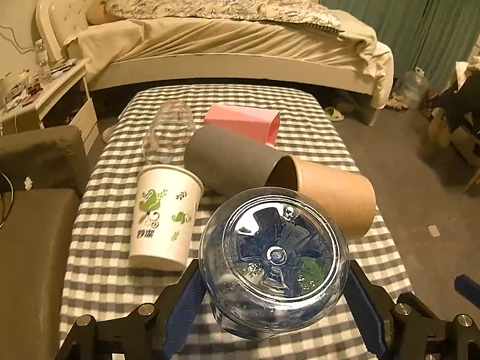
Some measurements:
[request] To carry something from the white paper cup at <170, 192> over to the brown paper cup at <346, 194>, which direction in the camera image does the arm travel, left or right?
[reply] right
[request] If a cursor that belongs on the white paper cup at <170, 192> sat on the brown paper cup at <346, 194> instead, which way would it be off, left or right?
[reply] right
